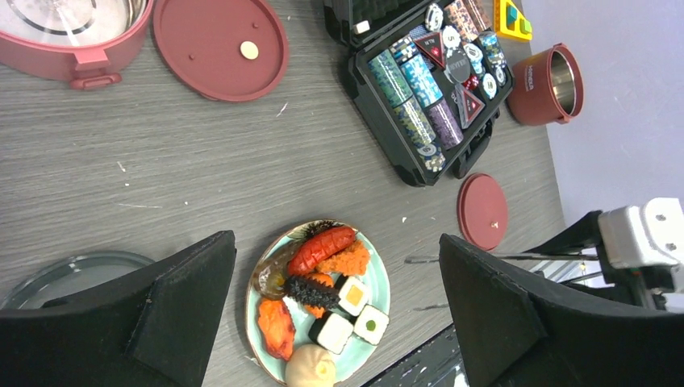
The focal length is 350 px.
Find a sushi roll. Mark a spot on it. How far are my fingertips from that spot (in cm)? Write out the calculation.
Where the fingertips would meet: pixel (336, 237), depth ≈ 14.9 cm
Sushi roll: pixel (331, 330), depth ≈ 40.5 cm
Forward = object depth − fingertip depth = 40.5 − 14.9 = 25.6 cm
Right of the fingertips ≈ -1.0 cm
Down from the fingertips ≈ 14.0 cm
Total distance = √(forward² + right² + down²) = √(25.6² + (-1.0)² + 14.0²) = 29.2 cm
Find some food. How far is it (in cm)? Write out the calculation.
Position in the image: (310, 368)
Edge pixels: (286, 365), (335, 365)
Size in pixels = 335 − 286 = 49 px
True size ≈ 5.4 cm
Depth = focal length × true size ÷ size in pixels = 350 × 5.4 ÷ 49 = 38.6 cm
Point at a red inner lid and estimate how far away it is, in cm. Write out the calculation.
Position in the image: (202, 28)
Edge pixels: (159, 50), (288, 50)
Size in pixels = 288 − 159 = 129 px
True size ≈ 14.2 cm
Depth = focal length × true size ÷ size in pixels = 350 × 14.2 ÷ 129 = 38.5 cm
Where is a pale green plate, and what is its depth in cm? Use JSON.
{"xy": [355, 355], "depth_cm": 43.8}
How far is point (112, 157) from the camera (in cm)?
32.5
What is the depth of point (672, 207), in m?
0.240
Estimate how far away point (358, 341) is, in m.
0.446
